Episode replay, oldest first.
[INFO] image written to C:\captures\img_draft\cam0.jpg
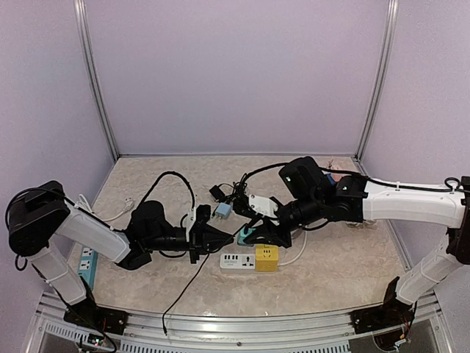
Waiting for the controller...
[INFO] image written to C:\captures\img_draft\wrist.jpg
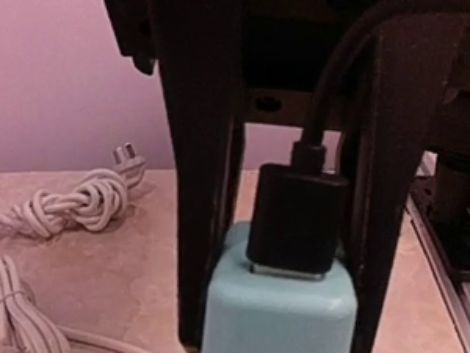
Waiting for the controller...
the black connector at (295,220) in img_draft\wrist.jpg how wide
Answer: ~1.5 centimeters
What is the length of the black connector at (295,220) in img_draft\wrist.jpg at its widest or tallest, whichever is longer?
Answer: ~2.1 centimeters
